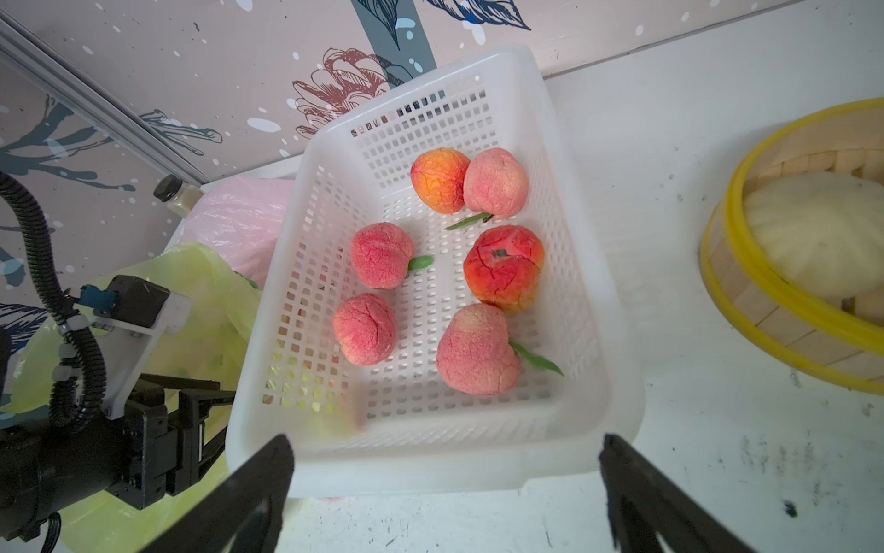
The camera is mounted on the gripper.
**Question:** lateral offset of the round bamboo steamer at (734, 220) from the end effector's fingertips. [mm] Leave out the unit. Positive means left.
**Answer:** -187

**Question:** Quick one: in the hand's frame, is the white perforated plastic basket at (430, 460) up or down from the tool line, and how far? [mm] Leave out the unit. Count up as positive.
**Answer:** -70

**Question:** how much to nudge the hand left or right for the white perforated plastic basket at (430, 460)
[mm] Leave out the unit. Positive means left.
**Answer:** 8

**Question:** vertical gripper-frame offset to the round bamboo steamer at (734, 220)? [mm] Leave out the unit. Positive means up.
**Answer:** 27

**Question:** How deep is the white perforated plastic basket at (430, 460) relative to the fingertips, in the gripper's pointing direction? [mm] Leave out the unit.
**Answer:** 44

